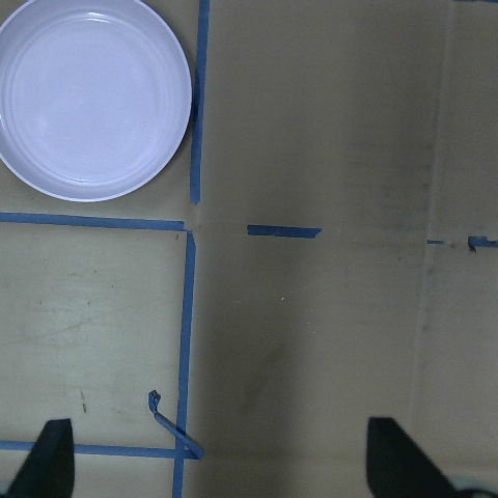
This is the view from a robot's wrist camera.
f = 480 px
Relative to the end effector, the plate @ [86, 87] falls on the left.
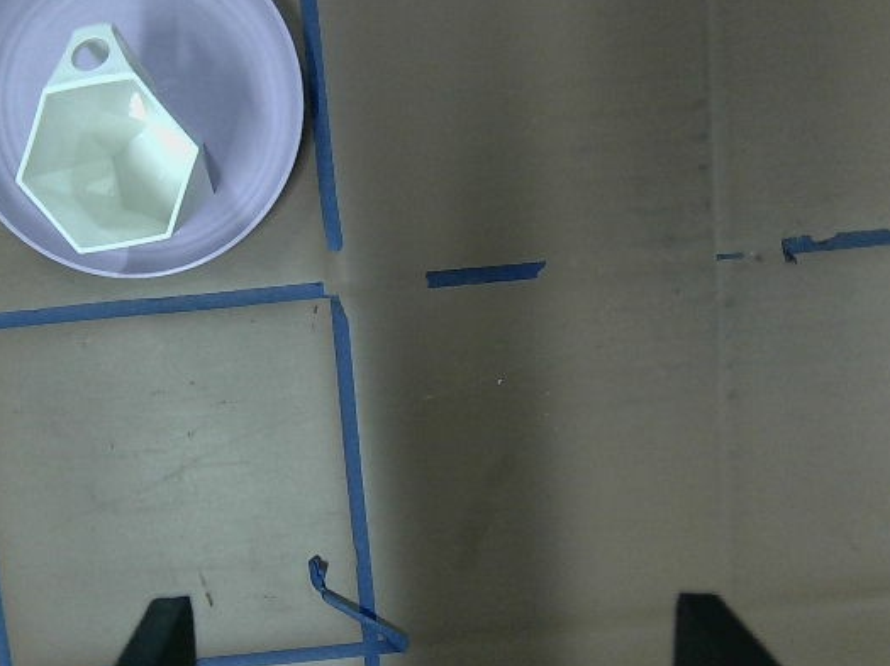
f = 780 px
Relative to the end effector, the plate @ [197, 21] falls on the left.
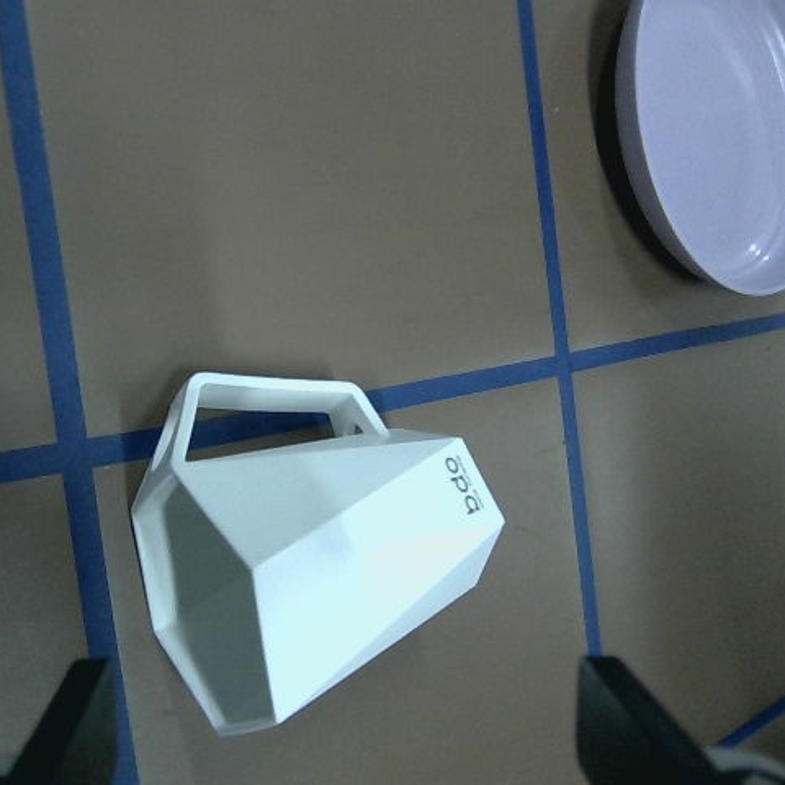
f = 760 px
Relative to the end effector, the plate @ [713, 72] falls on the right.
